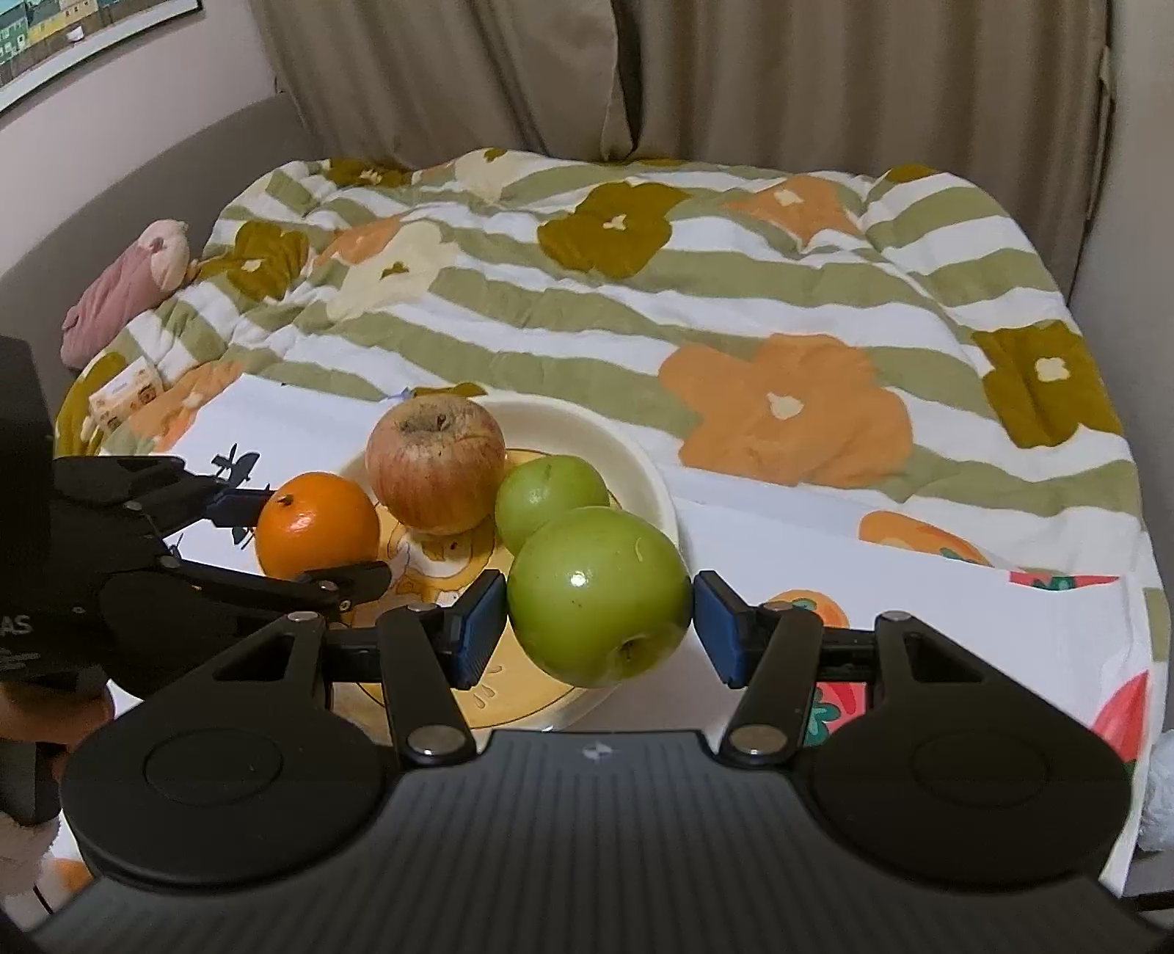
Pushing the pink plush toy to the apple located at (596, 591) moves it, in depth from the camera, closer
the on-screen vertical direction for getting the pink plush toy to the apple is down
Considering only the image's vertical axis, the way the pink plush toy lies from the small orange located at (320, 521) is up.
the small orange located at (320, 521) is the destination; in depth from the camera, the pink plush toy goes closer
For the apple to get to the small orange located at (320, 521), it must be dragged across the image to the left.
